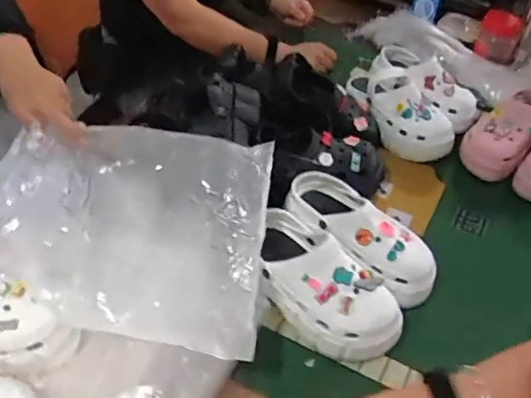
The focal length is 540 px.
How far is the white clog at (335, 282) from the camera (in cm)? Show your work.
Edge pixels: (266, 216), (399, 339)
Real size ≈ 24.6 cm
Size in the image = sqrt((399 - 266)^2 + (339 - 216)^2) = 181 px
Distance = focal length * real size / size in the image = 540 * 24.6 / 181 = 73.4 cm
